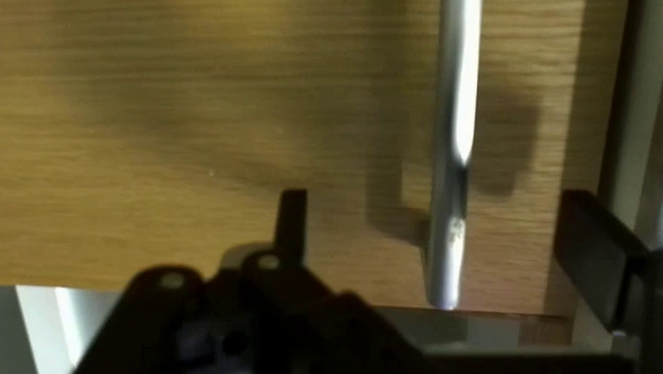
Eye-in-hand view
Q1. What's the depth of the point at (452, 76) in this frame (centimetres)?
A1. Estimated at 14.2 cm.

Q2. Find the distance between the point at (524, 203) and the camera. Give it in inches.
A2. Roughly 7.4 in from the viewpoint.

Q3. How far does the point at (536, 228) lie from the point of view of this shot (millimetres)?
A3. About 192 mm.

